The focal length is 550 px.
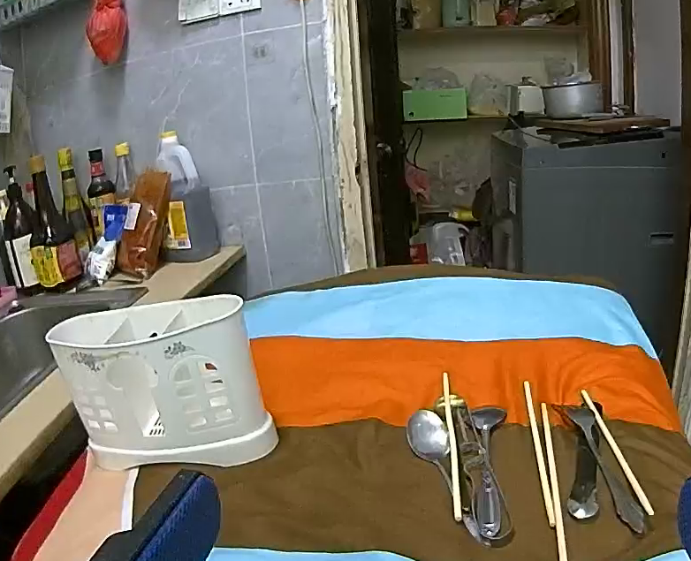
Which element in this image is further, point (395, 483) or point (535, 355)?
point (535, 355)

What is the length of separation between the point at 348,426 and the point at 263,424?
2.90 inches

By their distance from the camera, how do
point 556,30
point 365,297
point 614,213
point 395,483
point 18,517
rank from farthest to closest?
point 556,30
point 614,213
point 365,297
point 18,517
point 395,483

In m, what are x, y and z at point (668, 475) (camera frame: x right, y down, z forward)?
(0.235, 0.144, 0.331)

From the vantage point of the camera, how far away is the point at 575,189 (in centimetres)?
127.0

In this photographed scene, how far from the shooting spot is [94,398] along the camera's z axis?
1.387 feet

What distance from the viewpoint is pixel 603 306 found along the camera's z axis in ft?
2.04

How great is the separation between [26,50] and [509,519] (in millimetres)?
1338

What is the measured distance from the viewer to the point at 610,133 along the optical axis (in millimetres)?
1270

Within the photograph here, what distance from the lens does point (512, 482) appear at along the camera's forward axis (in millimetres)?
359

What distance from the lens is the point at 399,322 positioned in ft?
2.06

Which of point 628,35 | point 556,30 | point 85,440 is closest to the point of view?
point 85,440

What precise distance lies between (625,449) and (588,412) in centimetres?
5.2

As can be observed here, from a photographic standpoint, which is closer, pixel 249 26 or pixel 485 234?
pixel 249 26

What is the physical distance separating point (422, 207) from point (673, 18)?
1.17 m

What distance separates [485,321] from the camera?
61.2cm

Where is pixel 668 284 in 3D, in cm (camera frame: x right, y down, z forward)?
(89.0, 0.1, 132.1)

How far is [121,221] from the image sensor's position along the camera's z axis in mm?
1014

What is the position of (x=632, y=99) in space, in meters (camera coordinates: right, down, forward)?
(1.050, -0.711, 1.769)

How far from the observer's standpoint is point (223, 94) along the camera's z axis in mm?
1005

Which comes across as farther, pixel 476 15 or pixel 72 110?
pixel 476 15

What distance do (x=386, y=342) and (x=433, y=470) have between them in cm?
21.6

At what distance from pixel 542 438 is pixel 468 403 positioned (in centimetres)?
8.7
